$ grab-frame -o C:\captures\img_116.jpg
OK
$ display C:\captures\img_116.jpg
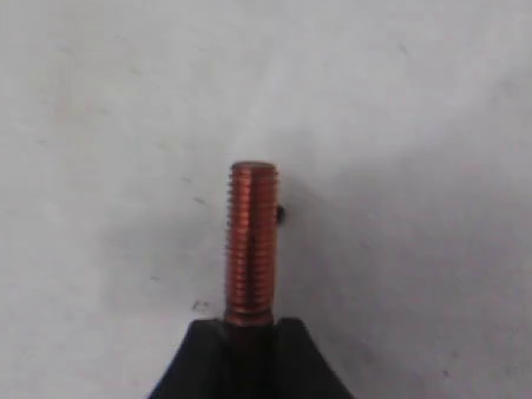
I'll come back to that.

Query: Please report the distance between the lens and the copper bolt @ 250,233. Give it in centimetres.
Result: 10.0 centimeters.
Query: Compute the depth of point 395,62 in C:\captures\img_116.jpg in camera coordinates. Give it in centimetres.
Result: 11.4 centimeters.
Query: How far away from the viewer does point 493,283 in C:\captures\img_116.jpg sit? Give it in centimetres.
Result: 12.7 centimeters.
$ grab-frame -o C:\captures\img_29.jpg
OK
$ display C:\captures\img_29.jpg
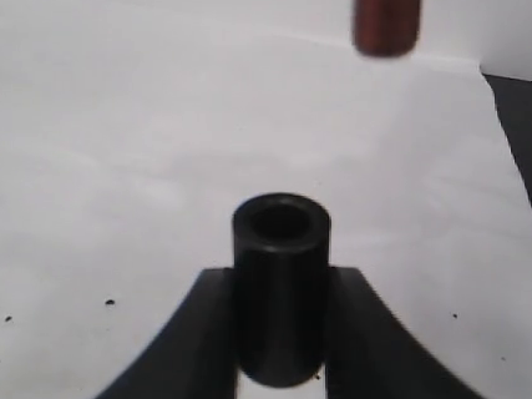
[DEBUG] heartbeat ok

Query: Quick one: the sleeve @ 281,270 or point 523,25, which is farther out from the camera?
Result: Point 523,25.
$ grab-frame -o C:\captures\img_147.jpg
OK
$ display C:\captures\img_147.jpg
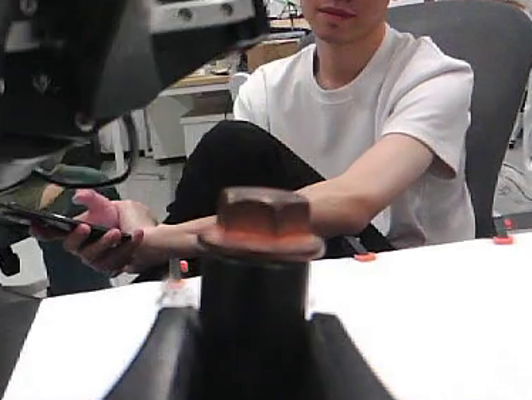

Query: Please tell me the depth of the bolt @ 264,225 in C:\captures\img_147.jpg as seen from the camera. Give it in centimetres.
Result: 10.7 centimeters.
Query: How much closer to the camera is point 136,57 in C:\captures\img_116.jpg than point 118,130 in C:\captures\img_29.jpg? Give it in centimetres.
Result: 33.0 centimeters.
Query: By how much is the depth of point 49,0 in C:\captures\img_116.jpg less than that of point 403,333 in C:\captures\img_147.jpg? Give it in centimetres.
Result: 44.6 centimeters.
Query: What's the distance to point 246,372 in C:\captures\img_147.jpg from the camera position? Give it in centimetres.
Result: 10.5 centimeters.
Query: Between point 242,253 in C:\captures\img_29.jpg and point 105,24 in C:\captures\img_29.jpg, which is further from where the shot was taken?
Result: Point 105,24 in C:\captures\img_29.jpg.
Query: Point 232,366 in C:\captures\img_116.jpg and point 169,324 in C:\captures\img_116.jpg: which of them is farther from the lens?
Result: Point 169,324 in C:\captures\img_116.jpg.
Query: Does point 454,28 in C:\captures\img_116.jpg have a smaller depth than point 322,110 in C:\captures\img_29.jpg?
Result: Yes.
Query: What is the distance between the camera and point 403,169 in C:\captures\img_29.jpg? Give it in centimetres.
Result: 44.6 centimeters.
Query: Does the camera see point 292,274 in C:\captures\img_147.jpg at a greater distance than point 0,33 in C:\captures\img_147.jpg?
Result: No.
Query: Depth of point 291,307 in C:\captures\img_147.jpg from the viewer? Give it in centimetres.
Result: 10.6 centimeters.
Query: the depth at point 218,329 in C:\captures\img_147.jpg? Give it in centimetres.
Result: 10.6 centimeters.
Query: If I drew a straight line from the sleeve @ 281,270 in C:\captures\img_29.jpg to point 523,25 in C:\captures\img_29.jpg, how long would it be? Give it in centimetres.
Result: 61.3 centimeters.
